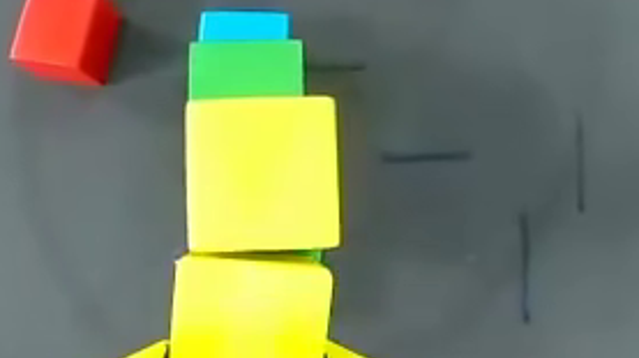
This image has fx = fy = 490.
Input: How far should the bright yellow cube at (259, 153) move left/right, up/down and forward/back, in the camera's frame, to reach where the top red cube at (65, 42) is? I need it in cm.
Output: 6.8 left; 4.2 up; 6.3 forward
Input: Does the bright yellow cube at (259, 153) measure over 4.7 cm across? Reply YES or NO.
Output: NO.
